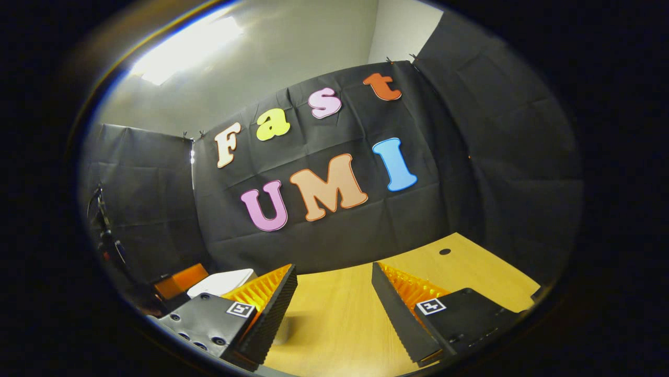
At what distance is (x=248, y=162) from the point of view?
41.62 inches

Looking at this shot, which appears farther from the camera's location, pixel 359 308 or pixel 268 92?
pixel 268 92

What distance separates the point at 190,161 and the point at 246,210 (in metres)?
0.91

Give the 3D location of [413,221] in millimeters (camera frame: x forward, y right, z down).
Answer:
(889, 472, 104)

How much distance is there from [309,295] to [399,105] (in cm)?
134.6

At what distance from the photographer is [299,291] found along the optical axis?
82.1 centimetres

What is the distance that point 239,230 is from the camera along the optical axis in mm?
1075

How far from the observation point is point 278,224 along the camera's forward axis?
1.02 m

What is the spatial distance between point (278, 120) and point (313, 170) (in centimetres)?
50.9

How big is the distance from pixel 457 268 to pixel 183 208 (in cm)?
179.8

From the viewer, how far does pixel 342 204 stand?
957mm

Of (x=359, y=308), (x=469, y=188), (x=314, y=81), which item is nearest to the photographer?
(x=359, y=308)

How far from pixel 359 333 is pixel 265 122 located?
4.620 ft

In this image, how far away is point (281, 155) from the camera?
1.02 metres

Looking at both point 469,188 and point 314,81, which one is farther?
point 314,81

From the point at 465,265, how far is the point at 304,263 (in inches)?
35.01

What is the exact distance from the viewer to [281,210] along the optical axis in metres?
1.01

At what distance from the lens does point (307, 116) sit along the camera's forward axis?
98.7cm

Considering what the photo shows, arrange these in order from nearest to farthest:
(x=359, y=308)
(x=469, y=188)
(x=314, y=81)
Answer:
(x=359, y=308), (x=469, y=188), (x=314, y=81)

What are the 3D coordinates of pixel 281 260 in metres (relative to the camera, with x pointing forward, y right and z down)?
(1.034, -0.310, 0.407)

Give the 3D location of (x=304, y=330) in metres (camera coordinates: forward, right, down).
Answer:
(0.463, -0.090, 0.519)

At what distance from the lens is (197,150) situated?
1159 millimetres
